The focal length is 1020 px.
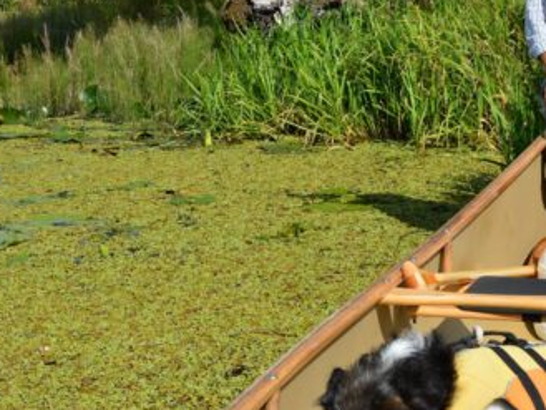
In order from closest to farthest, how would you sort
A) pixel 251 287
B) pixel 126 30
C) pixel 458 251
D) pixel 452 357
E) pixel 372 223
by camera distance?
pixel 452 357 → pixel 458 251 → pixel 251 287 → pixel 372 223 → pixel 126 30

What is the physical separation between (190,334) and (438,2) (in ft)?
12.6

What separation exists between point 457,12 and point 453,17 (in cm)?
10

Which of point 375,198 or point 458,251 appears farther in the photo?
point 375,198

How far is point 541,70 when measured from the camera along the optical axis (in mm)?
5065

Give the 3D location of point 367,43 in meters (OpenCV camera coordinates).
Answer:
(0.61, -1.05, 6.55)

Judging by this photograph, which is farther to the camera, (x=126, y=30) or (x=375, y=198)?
(x=126, y=30)

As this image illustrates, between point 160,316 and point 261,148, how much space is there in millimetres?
2957

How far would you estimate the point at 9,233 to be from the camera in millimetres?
4733

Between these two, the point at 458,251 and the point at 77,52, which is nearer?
the point at 458,251

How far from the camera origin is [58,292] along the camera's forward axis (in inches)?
156

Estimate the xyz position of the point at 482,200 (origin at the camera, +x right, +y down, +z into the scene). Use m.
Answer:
(0.63, -0.01, 3.05)

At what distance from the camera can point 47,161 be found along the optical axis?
21.0 feet

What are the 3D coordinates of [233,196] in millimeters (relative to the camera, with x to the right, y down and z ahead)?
(-203, -45, 5325)

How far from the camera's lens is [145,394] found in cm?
304

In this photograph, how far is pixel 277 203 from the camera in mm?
5134

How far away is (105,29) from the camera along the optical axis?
1012 cm

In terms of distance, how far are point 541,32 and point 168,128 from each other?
413 centimetres

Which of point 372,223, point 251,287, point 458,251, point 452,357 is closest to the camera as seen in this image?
point 452,357

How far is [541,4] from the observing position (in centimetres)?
360

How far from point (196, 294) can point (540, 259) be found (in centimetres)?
135

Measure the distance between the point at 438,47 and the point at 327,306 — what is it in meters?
2.79

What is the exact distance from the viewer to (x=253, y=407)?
1.85 m
